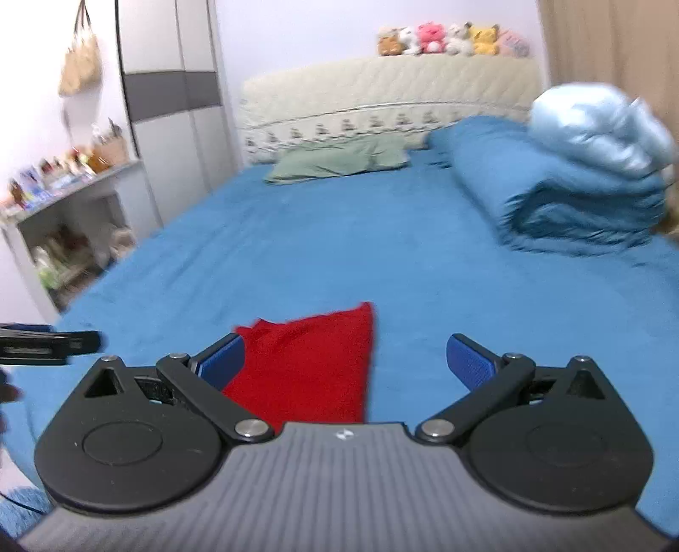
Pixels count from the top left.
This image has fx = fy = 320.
What depth would a depth sensor at the camera report for pixel (590, 278)? In centimetres, please. Answer: Its depth is about 53.7 cm.
Depth of pixel (153, 249) from the viewer? In centimetres, please. Answer: Approximately 97.0 cm.
Guess how far pixel (510, 332) is from the lens. In centimetres, please. Answer: Roughly 47.0 cm.
Could you check if pixel (491, 390) is closer to the camera than 5 cm? Answer: nope
Out of pixel (607, 311) and pixel (481, 163), which is closer in? Answer: It's pixel (607, 311).
Tell me the distance from the camera to pixel (369, 194). In centimetres, please. Answer: It's about 113.7 cm away.
What is the Euclidean distance between pixel (153, 249) and pixel (607, 311)? In centimetres, please. Answer: I get 129.7 cm.
